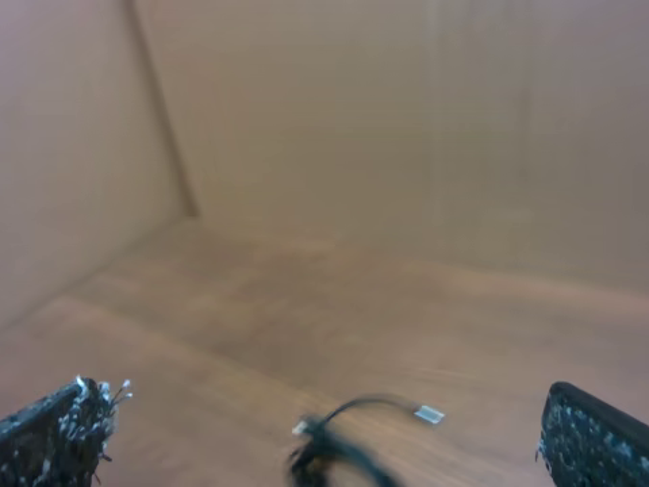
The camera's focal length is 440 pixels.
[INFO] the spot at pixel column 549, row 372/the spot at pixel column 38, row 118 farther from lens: spot at pixel column 38, row 118
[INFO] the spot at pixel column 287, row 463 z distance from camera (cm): 52.4
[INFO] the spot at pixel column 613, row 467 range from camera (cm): 7.3
